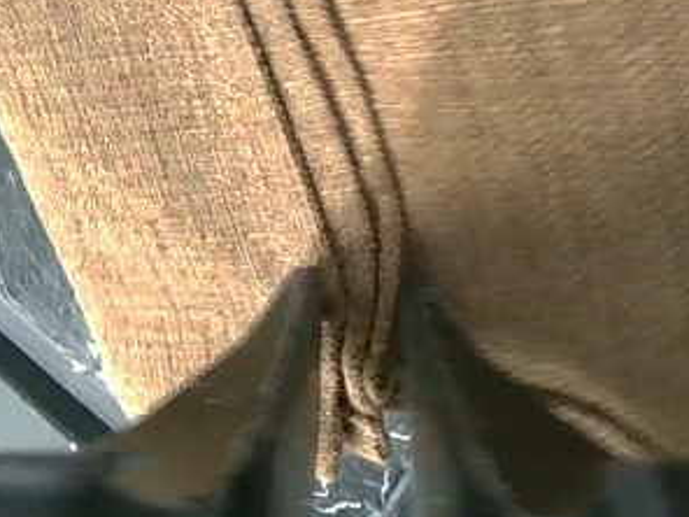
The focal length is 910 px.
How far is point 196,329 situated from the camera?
0.579 feet

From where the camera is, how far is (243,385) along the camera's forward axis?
0.326 feet

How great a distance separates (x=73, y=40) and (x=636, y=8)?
93 millimetres

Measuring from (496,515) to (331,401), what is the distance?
10.2 cm

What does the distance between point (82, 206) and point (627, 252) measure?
0.101 metres

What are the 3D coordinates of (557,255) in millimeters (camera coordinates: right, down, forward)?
(29, -1, 122)

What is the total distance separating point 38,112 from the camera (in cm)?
16.1

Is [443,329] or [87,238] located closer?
[443,329]

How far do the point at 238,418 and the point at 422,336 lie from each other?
0.042 meters

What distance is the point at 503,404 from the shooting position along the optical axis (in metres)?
0.093

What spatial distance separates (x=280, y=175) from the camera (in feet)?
0.466

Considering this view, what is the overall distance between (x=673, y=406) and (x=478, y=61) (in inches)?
2.14

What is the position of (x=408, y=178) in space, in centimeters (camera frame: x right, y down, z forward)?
(0.9, -1.2, 13.1)

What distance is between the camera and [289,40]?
4.98 inches

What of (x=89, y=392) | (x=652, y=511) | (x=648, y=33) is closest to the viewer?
(x=652, y=511)

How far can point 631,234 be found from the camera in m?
0.113

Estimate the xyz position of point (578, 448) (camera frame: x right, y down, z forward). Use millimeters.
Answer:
(21, 17, 81)

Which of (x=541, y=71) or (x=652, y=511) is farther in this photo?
(x=541, y=71)

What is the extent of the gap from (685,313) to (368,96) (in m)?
0.051

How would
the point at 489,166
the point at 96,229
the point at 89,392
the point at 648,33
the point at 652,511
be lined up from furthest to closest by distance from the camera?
the point at 89,392
the point at 96,229
the point at 489,166
the point at 648,33
the point at 652,511

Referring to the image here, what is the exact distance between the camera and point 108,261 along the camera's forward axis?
0.579 feet

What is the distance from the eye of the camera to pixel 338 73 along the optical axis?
0.127 meters
